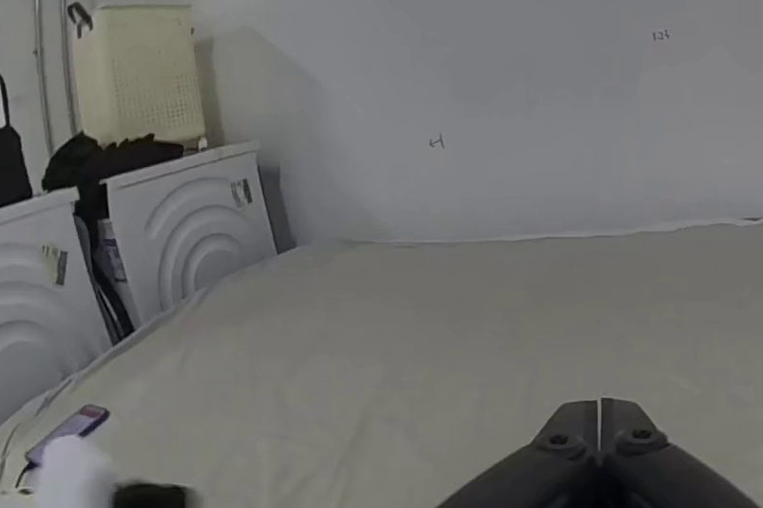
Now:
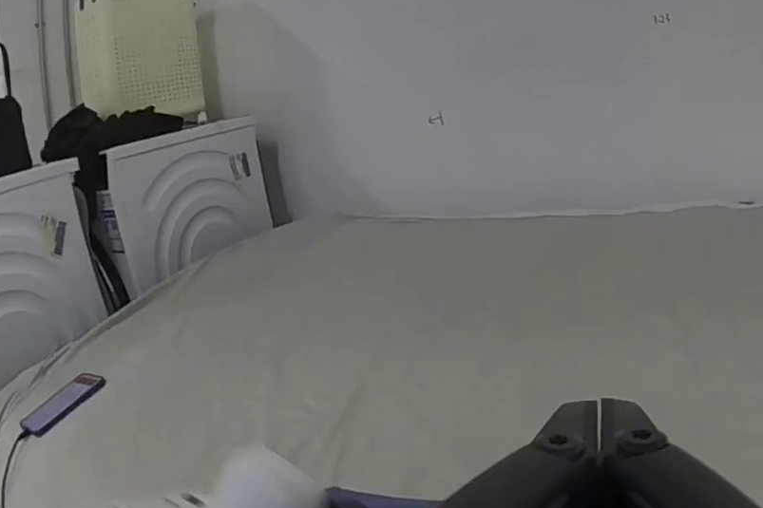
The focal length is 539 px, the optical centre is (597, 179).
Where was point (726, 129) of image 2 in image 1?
[729, 145]
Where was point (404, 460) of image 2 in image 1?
[409, 495]
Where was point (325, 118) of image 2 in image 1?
[326, 142]
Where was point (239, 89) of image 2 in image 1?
[239, 115]
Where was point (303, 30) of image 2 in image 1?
[302, 55]
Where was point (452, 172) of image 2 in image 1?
[455, 195]
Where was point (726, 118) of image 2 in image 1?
[729, 133]
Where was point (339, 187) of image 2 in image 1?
[342, 212]
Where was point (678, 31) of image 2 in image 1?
[678, 48]
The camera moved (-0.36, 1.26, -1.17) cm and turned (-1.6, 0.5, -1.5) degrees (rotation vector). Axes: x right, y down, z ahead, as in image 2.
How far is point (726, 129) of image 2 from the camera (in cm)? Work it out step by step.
Same point in image 1: (729, 145)
Lens distortion: small
Corrected for the turn = (729, 145) rotated by (1.6, -0.5, 1.5) degrees = (725, 133)
Disparity in y = 133 - 129 = 4 px, too small to triangulate
Estimated depth ≈ 132.7 cm
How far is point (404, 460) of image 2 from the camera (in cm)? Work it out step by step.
Same point in image 1: (409, 495)
Lens distortion: too large to triangulate
Estimated depth ≈ 47.4 cm
